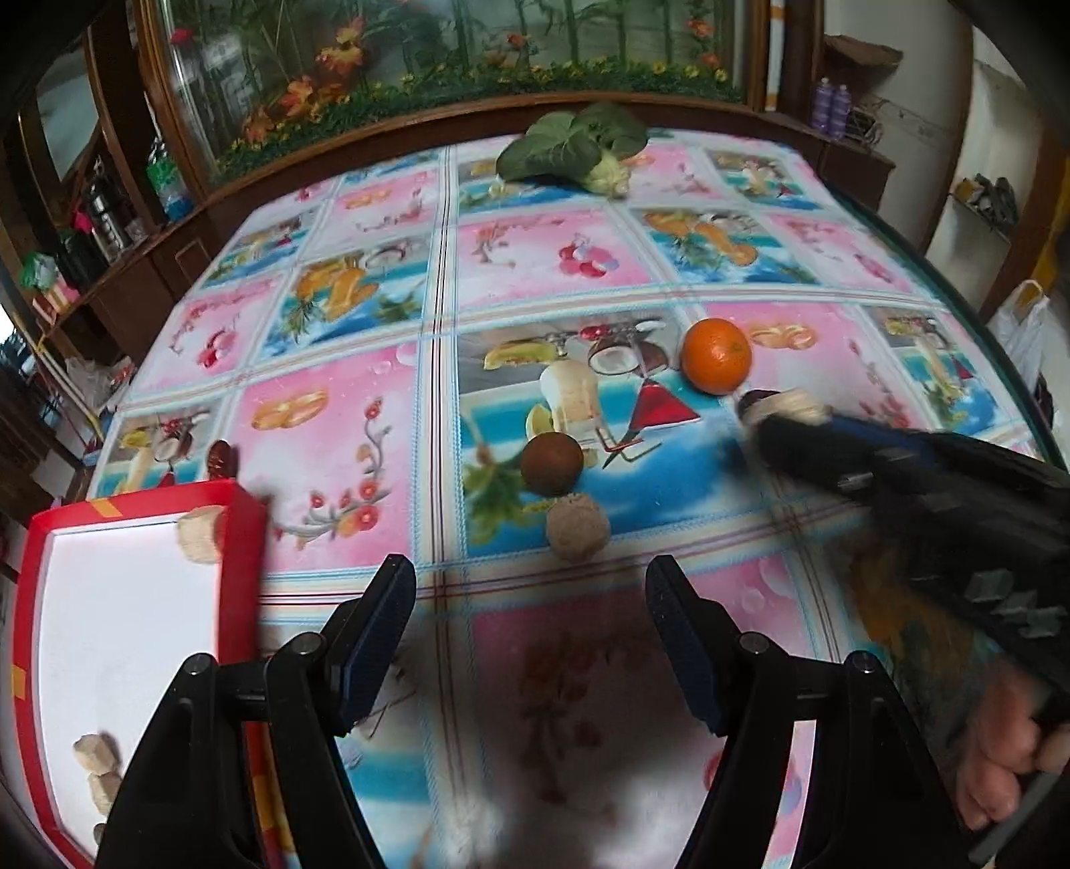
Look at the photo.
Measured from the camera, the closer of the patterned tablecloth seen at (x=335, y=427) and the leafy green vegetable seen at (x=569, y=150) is the patterned tablecloth.
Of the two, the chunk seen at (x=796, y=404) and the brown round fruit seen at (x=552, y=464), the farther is the brown round fruit.
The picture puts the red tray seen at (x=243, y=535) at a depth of 0.14 m.
